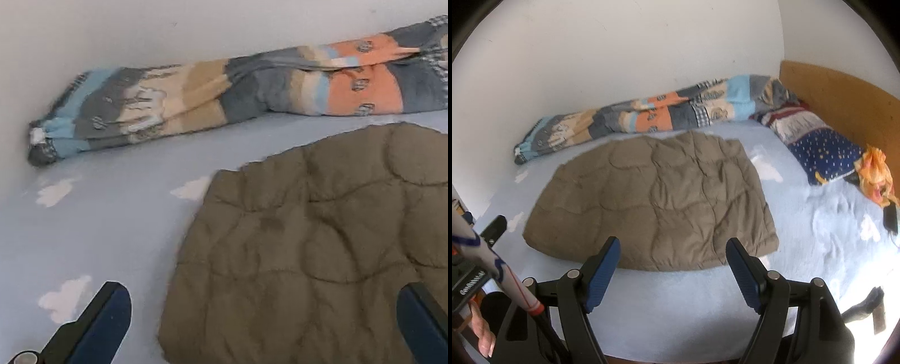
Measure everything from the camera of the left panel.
### Of the folded brown quilted jacket at <405, 258> and the pale blue sheet at <129, 217>, which lies nearer to the camera? Return JSON.
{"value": "folded brown quilted jacket"}

### Distance of the spot at pixel <391, 277> from the lens (centimeters)? Return JSON.
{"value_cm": 26.0}

### How much distance separates the camera from the striped blanket at <285, 82> (centimeters)? Return JSON.
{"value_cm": 81.3}

### how about the spot at pixel <287, 153>, is it farther than 20 cm from the camera
Return JSON.
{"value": true}

### So how far is the striped blanket at <285, 82> from the pale blue sheet at <129, 217> (centimeters)? Return JSON.
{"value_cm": 47.5}

### Calculate the distance from the folded brown quilted jacket at <405, 258> to the spot at pixel <442, 233>. (Unit: centimeters) Return JSON.
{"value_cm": 4.2}

### Depth reading at the spot at pixel <105, 76> (centimeters)? Return JSON.
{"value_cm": 112.9}

